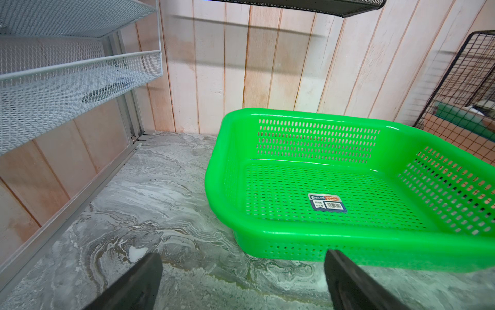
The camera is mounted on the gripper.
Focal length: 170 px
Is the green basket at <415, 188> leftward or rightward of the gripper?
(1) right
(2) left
(1) right
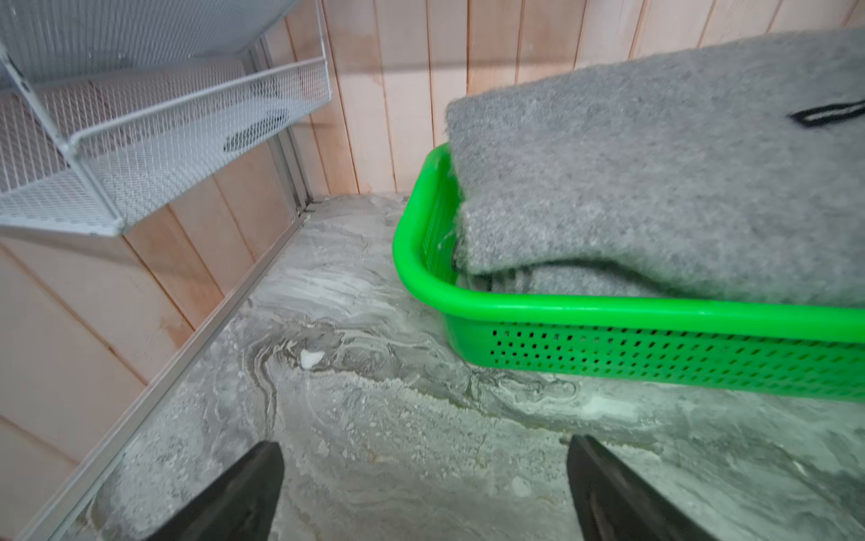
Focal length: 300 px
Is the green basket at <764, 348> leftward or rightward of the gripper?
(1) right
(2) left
(1) right
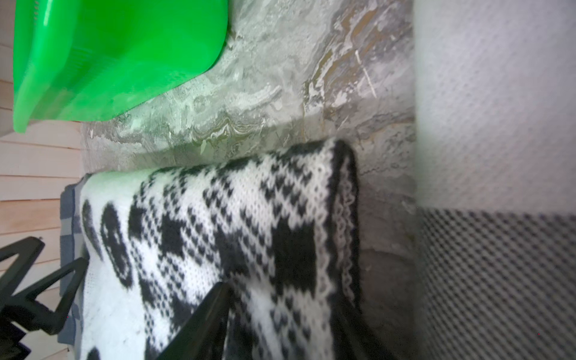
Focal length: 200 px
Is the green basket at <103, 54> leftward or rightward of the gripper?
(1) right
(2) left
(2) left
